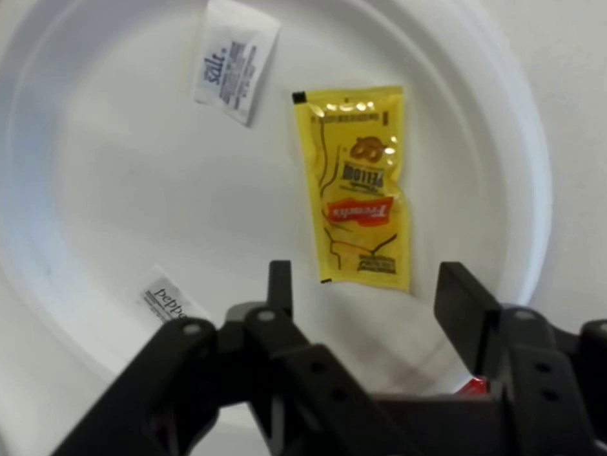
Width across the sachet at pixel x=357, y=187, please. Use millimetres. It measures about 34 mm.
